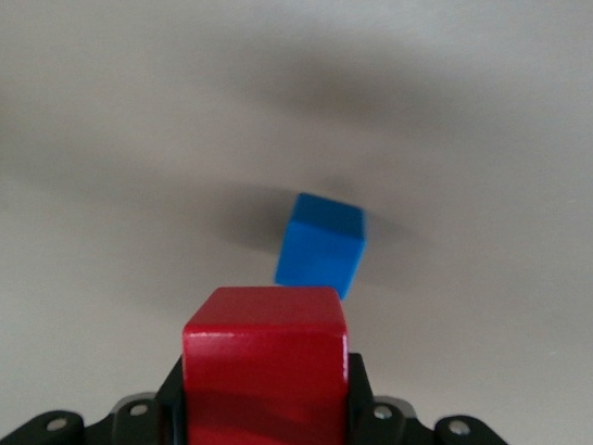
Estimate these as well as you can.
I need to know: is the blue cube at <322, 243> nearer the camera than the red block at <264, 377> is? Nope
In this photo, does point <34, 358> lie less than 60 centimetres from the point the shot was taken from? Yep
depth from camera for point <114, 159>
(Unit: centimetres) Approximately 30.6 centimetres
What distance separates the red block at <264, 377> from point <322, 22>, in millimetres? Approximately 209 millimetres
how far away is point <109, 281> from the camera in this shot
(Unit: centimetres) Approximately 35.4 centimetres
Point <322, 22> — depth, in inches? Approximately 9.9 inches
